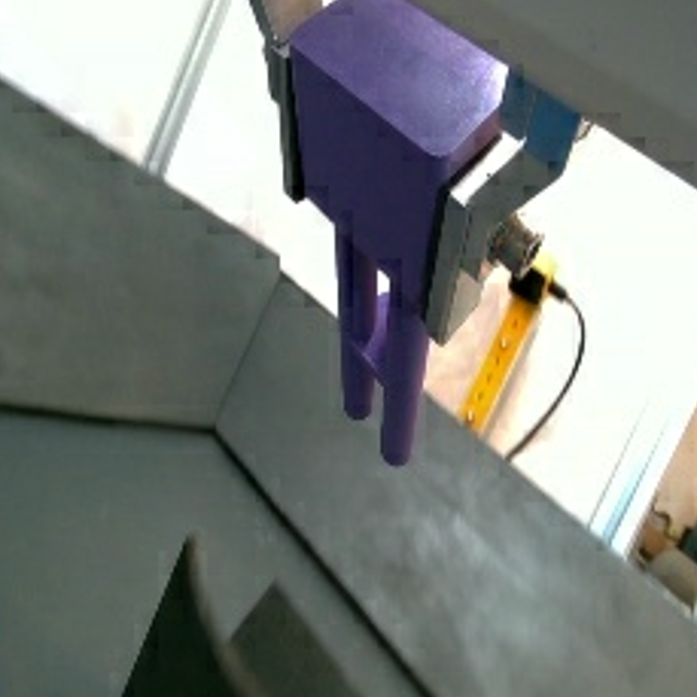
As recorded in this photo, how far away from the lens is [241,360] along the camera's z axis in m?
0.593

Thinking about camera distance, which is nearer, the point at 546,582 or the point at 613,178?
the point at 546,582

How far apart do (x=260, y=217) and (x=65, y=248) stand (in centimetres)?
46.3

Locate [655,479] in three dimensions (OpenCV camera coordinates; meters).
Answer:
(0.328, 0.105, 0.510)

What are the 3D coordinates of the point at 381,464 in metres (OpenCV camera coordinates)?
(0.035, 0.092, 0.509)

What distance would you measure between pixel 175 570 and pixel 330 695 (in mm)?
118

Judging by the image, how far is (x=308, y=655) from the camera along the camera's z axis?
0.986 feet

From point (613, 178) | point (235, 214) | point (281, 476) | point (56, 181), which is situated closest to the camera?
point (56, 181)

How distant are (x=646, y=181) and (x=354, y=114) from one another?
575 mm

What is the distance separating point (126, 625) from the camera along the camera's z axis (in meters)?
0.279

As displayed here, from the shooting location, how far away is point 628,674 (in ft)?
1.308

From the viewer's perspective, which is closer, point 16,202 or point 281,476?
point 16,202

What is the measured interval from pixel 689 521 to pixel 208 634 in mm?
3849

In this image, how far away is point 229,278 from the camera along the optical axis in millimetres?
593

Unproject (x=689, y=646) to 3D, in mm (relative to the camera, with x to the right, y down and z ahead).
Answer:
(292, 192, 412)

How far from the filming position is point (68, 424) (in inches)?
15.55

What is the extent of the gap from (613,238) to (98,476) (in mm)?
582

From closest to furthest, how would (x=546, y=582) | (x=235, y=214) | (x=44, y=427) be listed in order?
(x=44, y=427), (x=546, y=582), (x=235, y=214)

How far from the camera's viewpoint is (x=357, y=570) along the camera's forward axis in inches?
17.45

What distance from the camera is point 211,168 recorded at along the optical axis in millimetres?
938

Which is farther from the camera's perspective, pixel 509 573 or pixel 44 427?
pixel 509 573

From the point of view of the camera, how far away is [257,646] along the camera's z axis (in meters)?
0.305

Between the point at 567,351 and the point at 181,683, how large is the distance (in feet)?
1.709
